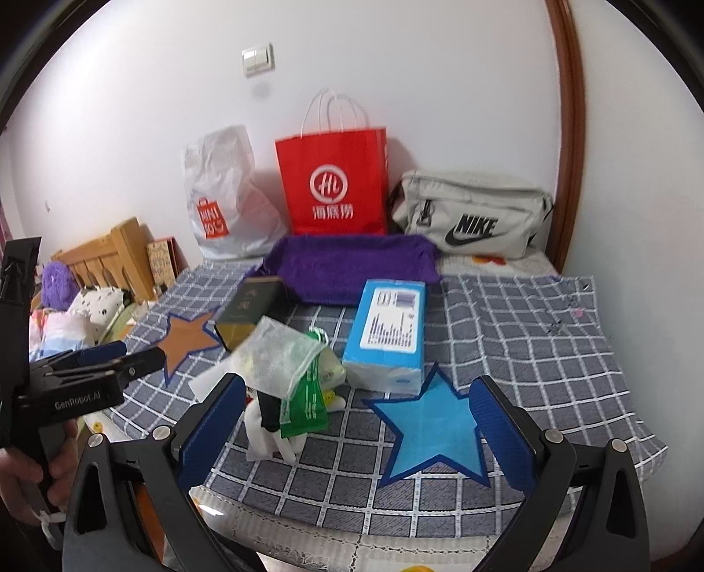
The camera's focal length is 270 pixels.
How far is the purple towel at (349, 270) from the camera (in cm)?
51.4
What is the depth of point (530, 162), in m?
0.535
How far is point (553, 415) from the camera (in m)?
0.246
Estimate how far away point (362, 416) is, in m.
0.289
